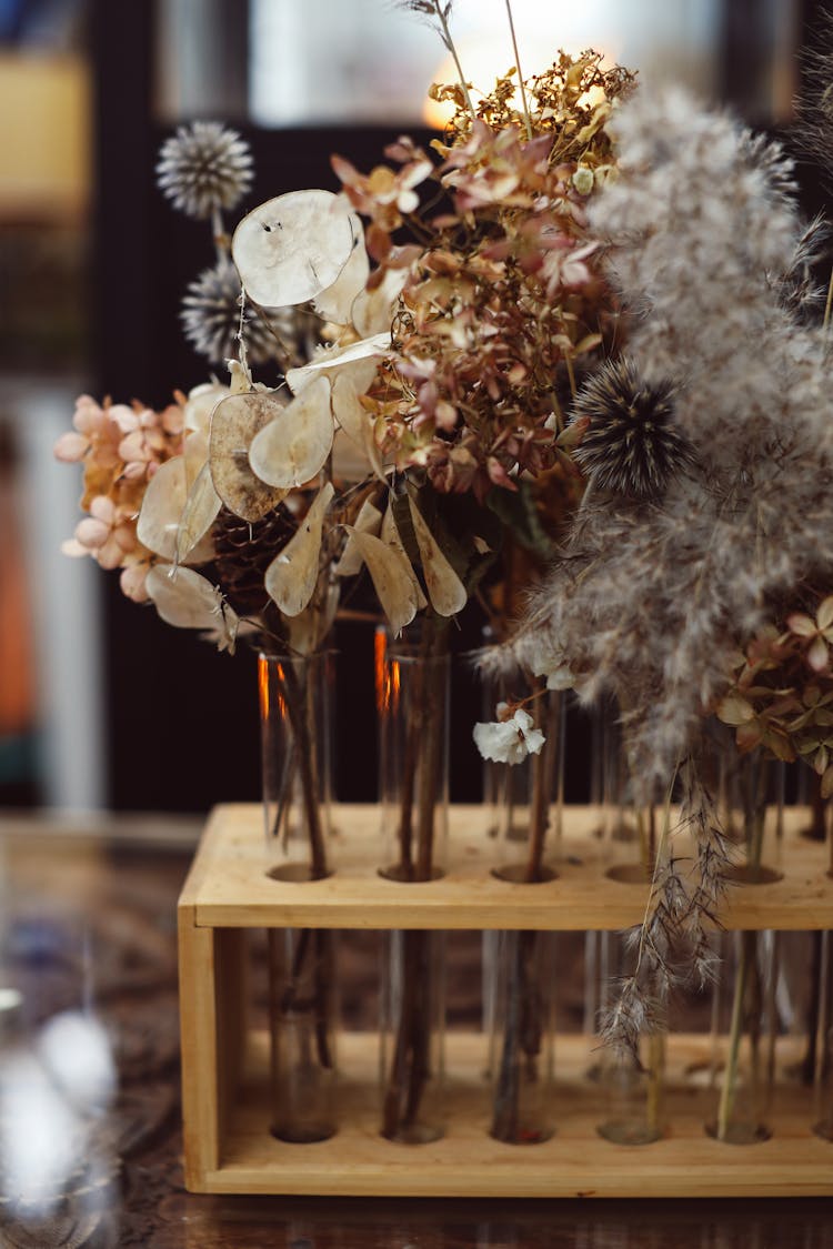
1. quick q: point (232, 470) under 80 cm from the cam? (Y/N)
Y
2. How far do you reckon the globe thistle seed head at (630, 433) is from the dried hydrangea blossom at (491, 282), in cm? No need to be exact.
Approx. 5 cm
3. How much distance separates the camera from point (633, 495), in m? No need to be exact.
Approx. 0.57 m
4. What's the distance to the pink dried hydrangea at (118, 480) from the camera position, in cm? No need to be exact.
Approx. 62 cm
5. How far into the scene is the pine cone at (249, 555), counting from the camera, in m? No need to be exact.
Approx. 0.61 m
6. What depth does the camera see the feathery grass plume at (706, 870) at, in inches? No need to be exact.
Approx. 23 in
